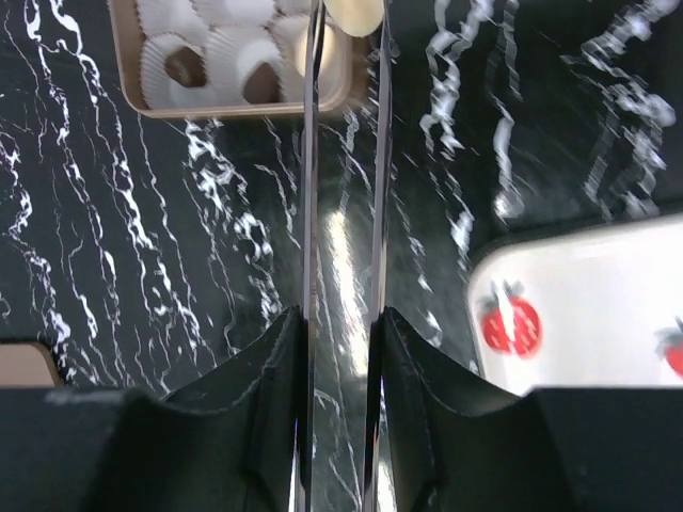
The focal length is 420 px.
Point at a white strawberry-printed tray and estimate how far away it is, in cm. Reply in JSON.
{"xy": [580, 308], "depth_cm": 31.5}
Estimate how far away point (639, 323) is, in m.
0.305
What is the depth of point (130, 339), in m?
0.474
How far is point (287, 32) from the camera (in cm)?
31.0
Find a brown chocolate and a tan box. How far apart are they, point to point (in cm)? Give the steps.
Brown chocolate: at (184, 66), depth: about 34.1 cm
Tan box: at (129, 37), depth: about 32.6 cm
Difference in the image plane: about 4.1 cm
Depth difference = 34.1 - 32.6 = 1.5 cm
Total distance = sqrt(difference in the image plane^2 + depth difference^2) = sqrt(4.1^2 + 1.5^2) = 4.4 cm
